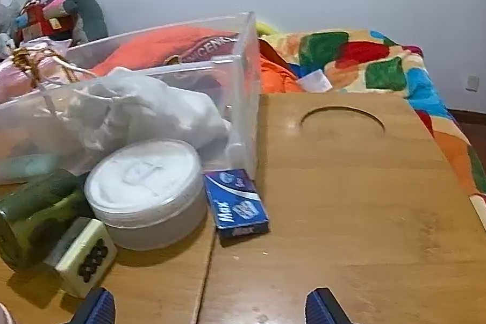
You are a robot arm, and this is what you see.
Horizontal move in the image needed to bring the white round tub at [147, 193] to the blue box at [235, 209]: right.
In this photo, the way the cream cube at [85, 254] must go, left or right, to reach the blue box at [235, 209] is right.
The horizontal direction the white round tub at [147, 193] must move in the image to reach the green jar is left.
